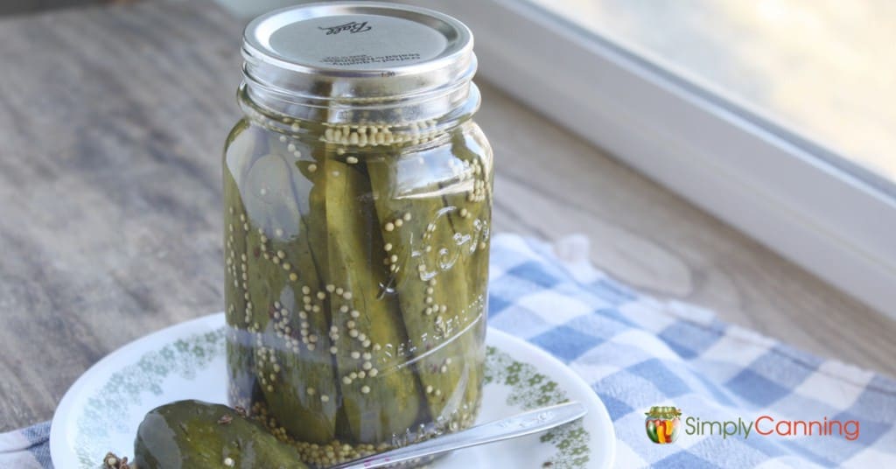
> For my lab report, what is the width of the pickle spear in jar at column 288, row 311?
0.03 m
> What is the longest dimension of the pickle spear in jar at column 288, row 311?
0.11 m
> How far from the camera would you say the pickle spear in jar at column 288, row 311 is?
0.60 m
